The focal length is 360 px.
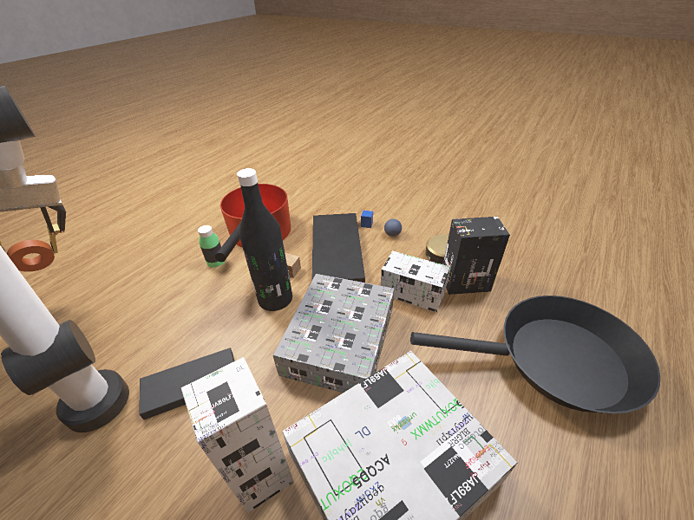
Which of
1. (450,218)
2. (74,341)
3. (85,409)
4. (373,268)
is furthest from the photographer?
(450,218)

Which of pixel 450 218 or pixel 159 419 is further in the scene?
pixel 450 218

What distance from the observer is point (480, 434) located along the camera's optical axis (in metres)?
0.49

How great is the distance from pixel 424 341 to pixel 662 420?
15.16 inches

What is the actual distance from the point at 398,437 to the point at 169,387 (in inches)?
15.43

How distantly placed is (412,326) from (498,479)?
1.029ft

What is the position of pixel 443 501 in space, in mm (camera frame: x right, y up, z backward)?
(115, -288, -429)

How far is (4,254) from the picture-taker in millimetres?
456

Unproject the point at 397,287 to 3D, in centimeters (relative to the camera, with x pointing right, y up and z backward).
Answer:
(10.6, -5.7, -75.1)

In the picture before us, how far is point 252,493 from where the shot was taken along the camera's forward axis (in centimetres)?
46.2

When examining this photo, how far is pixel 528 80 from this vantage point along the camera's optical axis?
1.98 m

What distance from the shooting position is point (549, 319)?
71.9 centimetres

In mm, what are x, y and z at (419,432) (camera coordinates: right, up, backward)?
(99, -236, -490)

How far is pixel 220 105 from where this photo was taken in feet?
5.89

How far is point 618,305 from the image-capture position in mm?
746

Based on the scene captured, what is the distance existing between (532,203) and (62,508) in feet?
3.92

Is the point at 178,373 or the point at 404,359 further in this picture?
the point at 178,373

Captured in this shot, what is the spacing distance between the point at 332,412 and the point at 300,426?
0.158 ft

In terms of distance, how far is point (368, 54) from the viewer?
256.6 cm

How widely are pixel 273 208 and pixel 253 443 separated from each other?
72.9cm

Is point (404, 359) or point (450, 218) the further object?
point (450, 218)

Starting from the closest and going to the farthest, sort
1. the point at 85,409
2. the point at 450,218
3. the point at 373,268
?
the point at 85,409 → the point at 373,268 → the point at 450,218

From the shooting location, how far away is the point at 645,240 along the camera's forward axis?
2.965 ft
